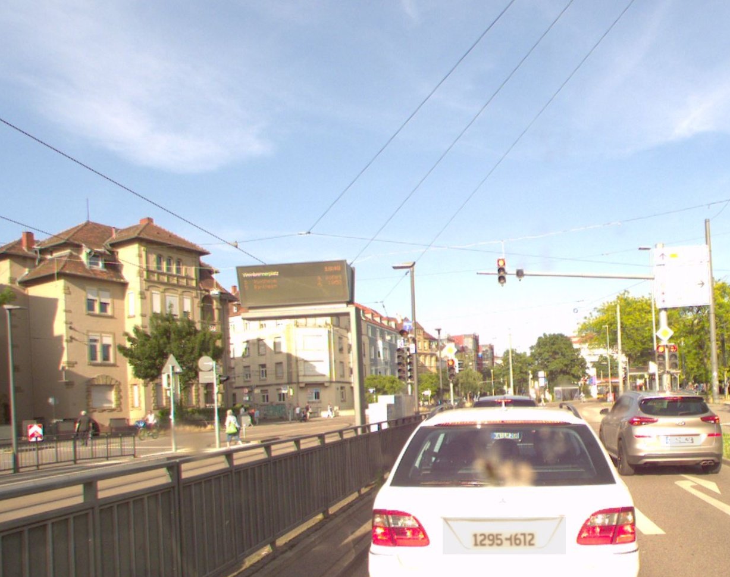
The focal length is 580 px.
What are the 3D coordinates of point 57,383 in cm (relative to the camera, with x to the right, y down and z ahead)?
(-2271, 771, 5055)

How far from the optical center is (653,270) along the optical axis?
1758 centimetres

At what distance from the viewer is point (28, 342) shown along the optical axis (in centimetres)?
5353

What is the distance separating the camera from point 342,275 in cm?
912

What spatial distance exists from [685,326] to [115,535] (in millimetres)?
51226

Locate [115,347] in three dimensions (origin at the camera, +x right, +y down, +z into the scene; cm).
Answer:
(-1660, 442, 4518)

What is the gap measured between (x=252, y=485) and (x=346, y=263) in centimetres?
472

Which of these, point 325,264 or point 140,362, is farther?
point 140,362

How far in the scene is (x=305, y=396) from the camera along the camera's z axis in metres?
77.9

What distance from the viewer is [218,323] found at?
59.0 metres

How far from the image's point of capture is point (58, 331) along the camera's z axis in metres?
51.1

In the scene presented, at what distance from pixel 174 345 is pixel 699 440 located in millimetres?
40207

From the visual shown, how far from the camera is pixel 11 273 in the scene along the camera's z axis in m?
54.1

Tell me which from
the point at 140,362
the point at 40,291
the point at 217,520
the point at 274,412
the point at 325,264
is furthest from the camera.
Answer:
the point at 274,412

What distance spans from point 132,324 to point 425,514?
5365 cm

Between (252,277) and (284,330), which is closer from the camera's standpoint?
(252,277)

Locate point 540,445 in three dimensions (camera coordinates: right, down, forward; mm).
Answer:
(1089, 952, 3399)

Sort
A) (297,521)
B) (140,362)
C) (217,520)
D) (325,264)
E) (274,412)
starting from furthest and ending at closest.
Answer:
(274,412), (140,362), (325,264), (297,521), (217,520)

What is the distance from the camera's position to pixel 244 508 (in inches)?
186

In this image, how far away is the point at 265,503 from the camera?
16.8 ft

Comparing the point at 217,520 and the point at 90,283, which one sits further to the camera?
the point at 90,283

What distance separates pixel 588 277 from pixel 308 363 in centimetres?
6214

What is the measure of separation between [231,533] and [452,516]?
2.00 metres
